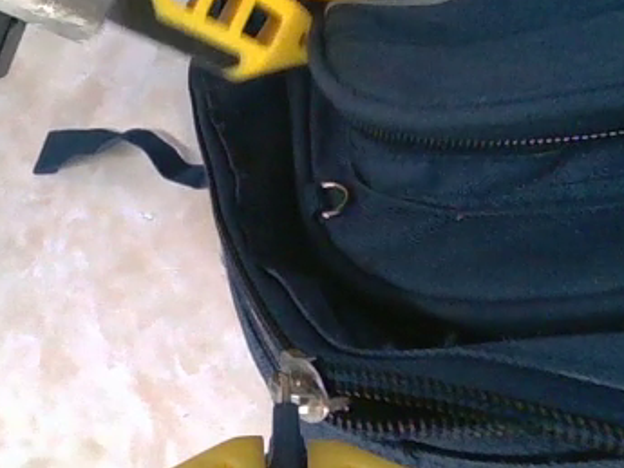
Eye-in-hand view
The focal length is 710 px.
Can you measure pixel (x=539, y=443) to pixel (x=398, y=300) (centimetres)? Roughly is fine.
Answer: About 4 centimetres.
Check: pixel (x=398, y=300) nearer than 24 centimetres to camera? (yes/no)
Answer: Yes
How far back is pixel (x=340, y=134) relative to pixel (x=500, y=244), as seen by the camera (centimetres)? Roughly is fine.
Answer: It's 3 centimetres farther away.
